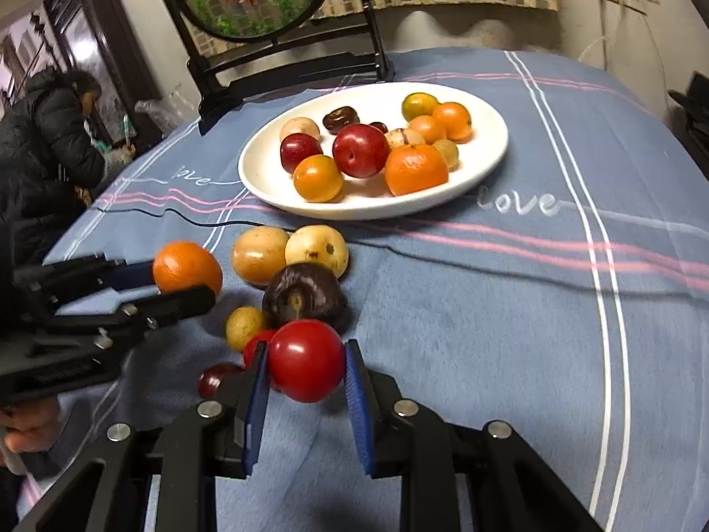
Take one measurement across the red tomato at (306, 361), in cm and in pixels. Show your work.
True span ≈ 3.0 cm
Edges: (306, 319), (306, 402)
Span in the image = 402 - 319 = 83 px
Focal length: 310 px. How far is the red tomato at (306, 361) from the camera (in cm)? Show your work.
Depth = focal length × true span / span in the image = 310 × 3.0 / 83 = 11.2 cm
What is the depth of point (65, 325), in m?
0.112
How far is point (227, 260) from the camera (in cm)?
24.9
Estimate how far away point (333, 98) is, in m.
0.353
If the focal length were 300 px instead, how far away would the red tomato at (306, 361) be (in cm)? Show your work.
Depth = focal length × true span / span in the image = 300 × 3.0 / 83 = 10.8 cm
